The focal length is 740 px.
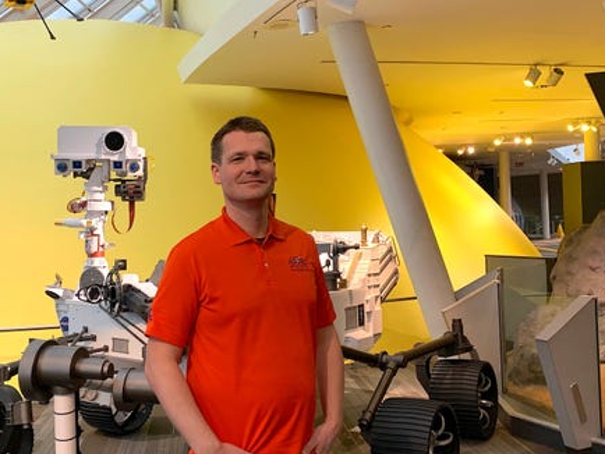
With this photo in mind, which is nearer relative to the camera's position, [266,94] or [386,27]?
[386,27]

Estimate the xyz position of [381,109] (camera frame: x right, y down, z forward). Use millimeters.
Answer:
(725, -1094, 6930)

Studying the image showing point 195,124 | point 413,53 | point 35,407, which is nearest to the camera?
point 35,407

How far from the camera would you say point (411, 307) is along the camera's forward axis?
9701mm

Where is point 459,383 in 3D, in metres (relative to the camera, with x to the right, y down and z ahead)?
(1.15, 1.16, 5.62)

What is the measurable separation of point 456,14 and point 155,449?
4355 millimetres

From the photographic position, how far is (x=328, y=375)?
84.7 inches

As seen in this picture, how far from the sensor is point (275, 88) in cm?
1042

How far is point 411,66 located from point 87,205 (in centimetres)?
477

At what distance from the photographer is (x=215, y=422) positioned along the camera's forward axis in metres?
1.90

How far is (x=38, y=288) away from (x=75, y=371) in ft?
19.7

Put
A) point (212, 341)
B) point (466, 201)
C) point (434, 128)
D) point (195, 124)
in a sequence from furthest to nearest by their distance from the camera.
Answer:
point (434, 128)
point (466, 201)
point (195, 124)
point (212, 341)

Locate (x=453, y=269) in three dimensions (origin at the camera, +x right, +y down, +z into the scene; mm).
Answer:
(2099, 589, 10561)

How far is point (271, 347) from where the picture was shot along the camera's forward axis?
1904mm

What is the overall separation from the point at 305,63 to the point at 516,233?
17.3ft

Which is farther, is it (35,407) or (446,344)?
(35,407)

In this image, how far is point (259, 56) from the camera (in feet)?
26.5

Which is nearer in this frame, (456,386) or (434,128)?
(456,386)

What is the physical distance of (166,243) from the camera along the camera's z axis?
8700 millimetres

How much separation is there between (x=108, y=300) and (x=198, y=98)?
210 inches

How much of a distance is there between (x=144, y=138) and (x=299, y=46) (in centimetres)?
255

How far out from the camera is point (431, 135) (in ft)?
61.5

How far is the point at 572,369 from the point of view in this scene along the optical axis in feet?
16.5
